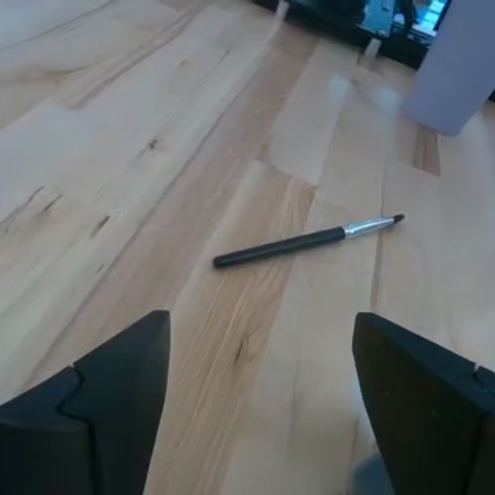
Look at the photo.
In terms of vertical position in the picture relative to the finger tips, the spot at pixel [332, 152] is further up.
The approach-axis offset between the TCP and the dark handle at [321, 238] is 135 mm.
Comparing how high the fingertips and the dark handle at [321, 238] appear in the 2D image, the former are lower.
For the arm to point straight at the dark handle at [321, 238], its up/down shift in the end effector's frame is 21 mm down.
